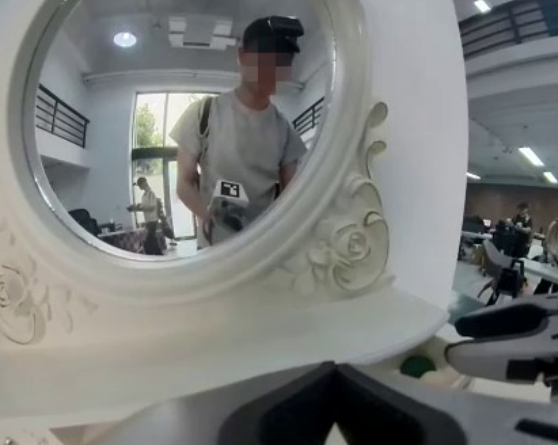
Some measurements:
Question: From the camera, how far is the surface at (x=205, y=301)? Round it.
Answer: 10 inches

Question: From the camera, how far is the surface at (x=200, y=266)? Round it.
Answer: 10 inches

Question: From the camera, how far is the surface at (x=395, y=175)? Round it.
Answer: 13 inches

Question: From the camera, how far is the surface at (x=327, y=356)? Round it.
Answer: 7 inches

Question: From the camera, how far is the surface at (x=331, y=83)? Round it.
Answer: 11 inches

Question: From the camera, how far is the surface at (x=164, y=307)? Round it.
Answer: 10 inches

